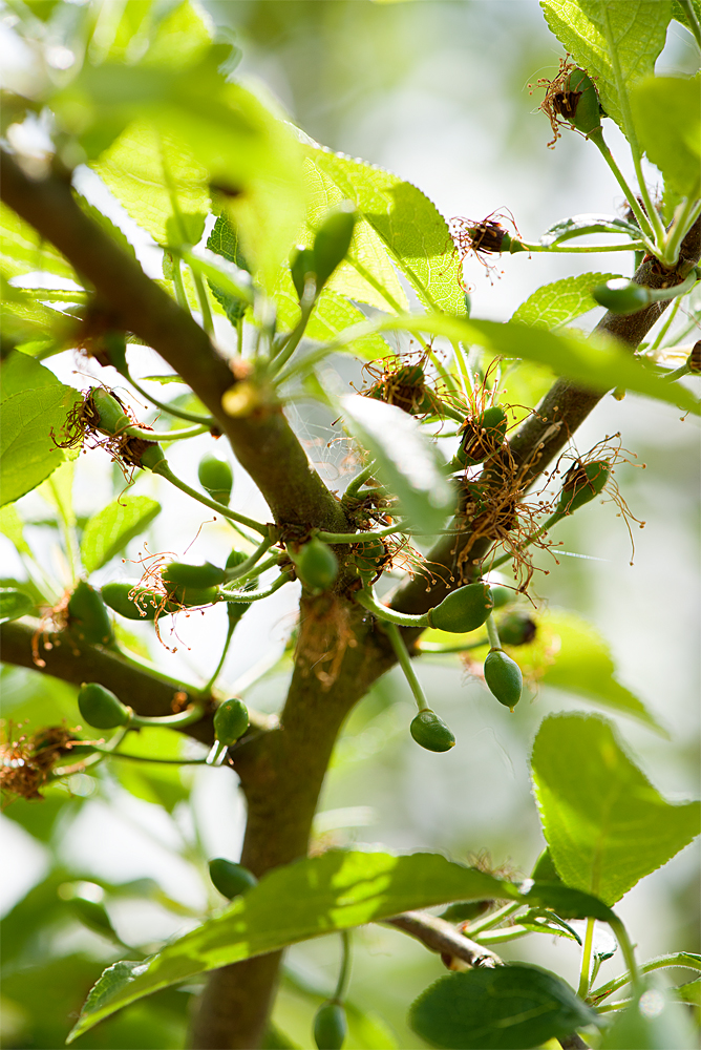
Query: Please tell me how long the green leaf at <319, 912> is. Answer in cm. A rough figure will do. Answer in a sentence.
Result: It's about 8 cm long.
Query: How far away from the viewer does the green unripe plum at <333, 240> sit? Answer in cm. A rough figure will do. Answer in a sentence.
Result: It's roughly 18 cm from the lens.
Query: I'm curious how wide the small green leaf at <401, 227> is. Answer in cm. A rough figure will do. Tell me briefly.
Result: Around 2 cm, I'd say.
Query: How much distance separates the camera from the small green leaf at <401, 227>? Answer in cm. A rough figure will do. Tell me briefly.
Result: Depth: 22 cm.
